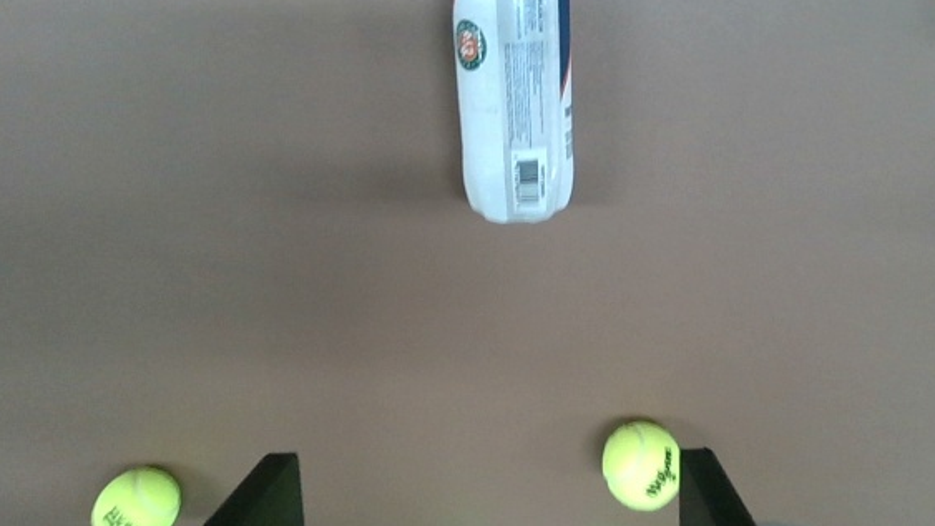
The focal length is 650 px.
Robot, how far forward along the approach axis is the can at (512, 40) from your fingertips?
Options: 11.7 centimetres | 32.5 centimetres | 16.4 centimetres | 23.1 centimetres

23.1 centimetres

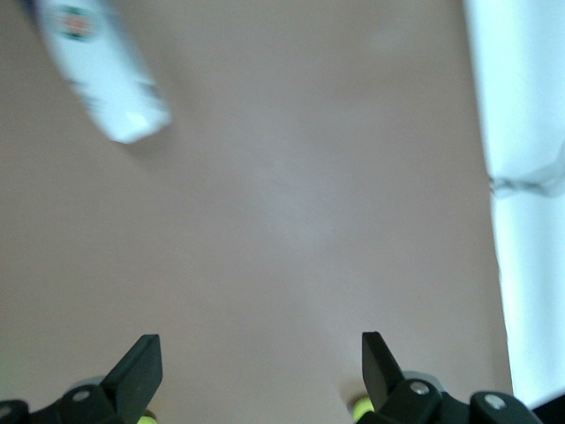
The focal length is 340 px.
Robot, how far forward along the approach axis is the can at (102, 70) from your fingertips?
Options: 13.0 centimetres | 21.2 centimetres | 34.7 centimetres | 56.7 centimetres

21.2 centimetres

